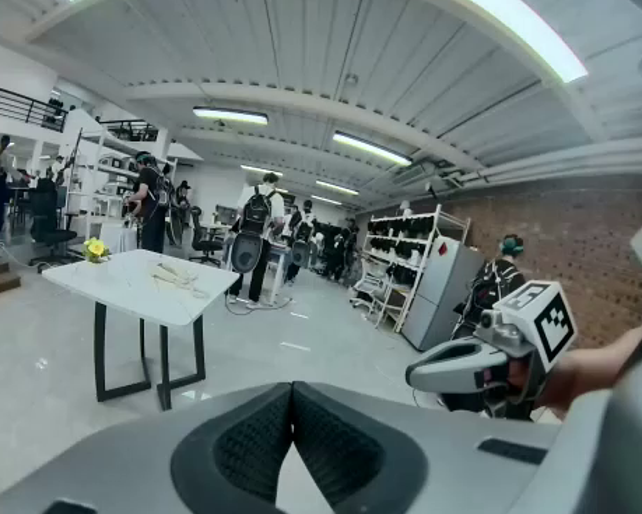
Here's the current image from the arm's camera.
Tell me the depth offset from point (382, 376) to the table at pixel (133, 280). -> -1.19 metres, approximately.
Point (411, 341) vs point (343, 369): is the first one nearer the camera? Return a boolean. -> False
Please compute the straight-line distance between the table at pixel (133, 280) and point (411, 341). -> Estimated: 3.19 metres.
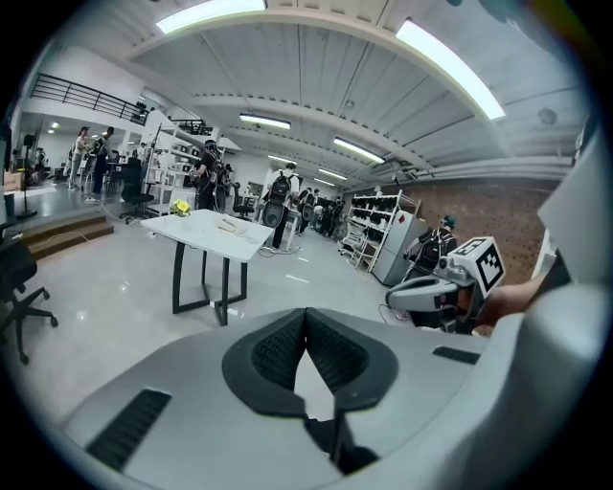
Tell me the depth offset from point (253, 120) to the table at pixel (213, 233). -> -1.76 metres, approximately.
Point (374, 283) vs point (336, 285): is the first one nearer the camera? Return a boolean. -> False
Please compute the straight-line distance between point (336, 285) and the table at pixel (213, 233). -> Estimated: 1.93 metres.
